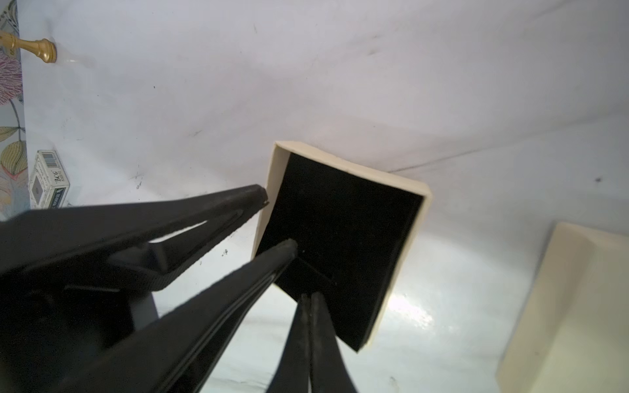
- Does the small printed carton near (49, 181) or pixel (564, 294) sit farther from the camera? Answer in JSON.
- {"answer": "small printed carton near (49, 181)"}
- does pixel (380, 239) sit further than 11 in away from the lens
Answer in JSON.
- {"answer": false}
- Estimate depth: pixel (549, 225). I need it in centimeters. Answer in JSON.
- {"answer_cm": 10.7}
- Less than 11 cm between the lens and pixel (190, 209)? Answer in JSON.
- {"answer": true}
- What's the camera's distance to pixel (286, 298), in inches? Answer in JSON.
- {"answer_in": 7.1}
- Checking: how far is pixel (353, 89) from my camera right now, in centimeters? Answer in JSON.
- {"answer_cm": 14.1}
